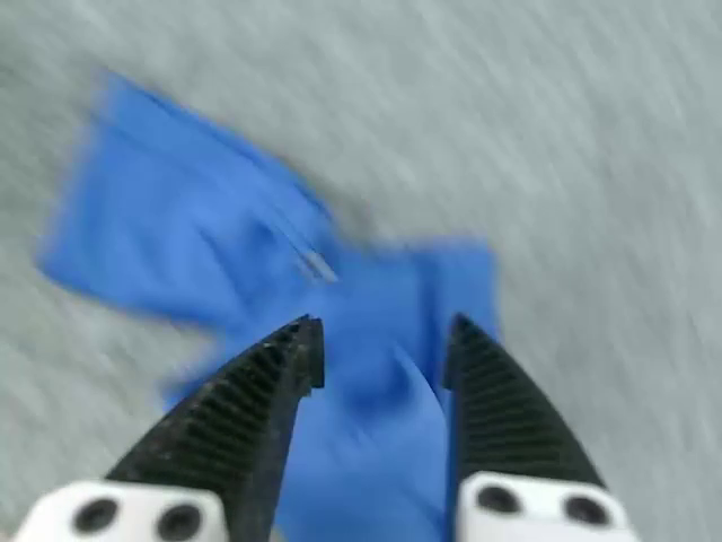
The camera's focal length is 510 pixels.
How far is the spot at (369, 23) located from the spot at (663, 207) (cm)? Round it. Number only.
19

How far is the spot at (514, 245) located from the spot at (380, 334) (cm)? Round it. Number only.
9

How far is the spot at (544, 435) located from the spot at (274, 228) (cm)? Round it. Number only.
17

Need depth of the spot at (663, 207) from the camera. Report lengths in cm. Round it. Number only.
28

